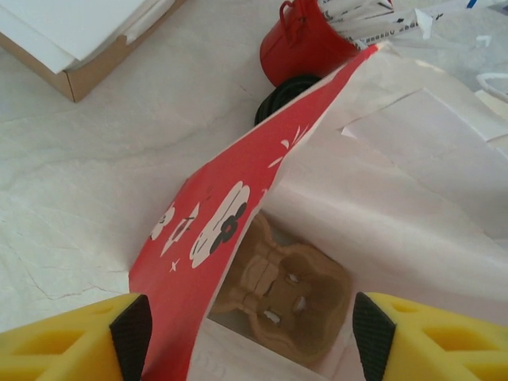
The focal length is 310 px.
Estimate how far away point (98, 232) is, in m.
0.284
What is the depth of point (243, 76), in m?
0.365
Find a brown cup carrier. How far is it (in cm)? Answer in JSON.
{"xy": [282, 290], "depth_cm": 34.2}
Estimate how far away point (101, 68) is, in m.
0.280
